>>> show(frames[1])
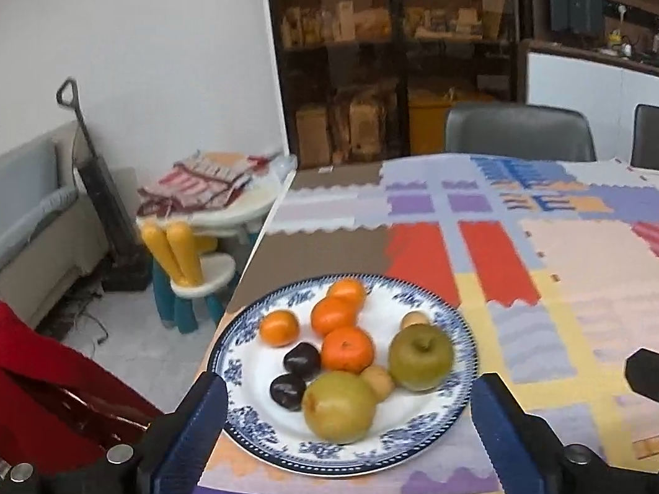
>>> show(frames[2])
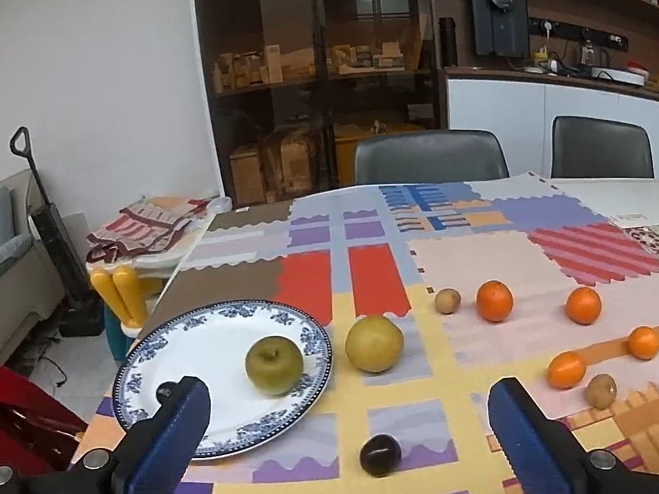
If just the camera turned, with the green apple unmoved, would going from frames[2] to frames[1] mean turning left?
yes
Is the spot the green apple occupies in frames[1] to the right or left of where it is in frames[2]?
right
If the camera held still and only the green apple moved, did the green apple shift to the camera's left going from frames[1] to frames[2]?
yes
